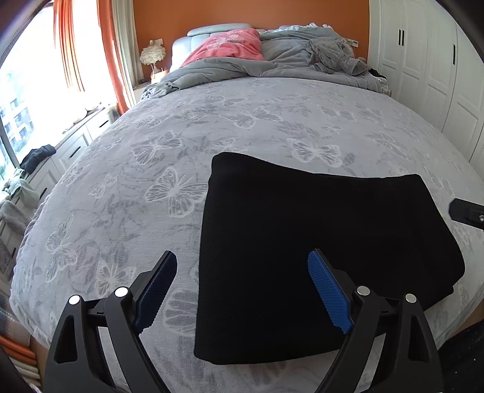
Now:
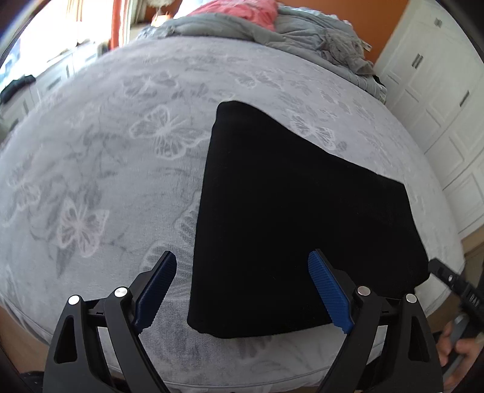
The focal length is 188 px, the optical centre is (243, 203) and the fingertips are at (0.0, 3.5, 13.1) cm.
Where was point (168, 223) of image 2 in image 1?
[184, 272]
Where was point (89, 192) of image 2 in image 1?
[117, 253]
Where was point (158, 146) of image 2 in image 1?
[170, 206]
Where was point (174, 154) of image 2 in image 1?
[185, 212]
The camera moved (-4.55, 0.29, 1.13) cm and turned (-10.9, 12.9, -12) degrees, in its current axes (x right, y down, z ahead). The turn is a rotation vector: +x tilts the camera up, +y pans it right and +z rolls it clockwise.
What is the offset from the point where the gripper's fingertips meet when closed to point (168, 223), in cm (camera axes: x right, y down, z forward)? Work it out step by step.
Same point in image 1: (184, 272)
Lens distortion: too large to triangulate
Depth ≈ 16.3 cm
Right of the camera ≈ -6.9 cm
Down from the camera ≈ 1.9 cm
From the fingertips = (right, down, depth) - fingertips = (-6.9, 1.9, 16.3) - (0.0, 3.5, 13.1) = (-6.9, -1.6, 3.2) cm
Between the fingers? no
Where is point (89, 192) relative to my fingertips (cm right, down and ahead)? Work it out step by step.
Same point in image 1: (117, 253)
Lens distortion: too large to triangulate
Depth ≈ 15.1 cm
Right of the camera ≈ -16.6 cm
Down from the camera ≈ -1.2 cm
From the fingertips = (right, down, depth) - fingertips = (-16.6, -1.2, 15.1) - (0.0, 3.5, 13.1) = (-16.6, -4.7, 2.0) cm
Between the fingers? no
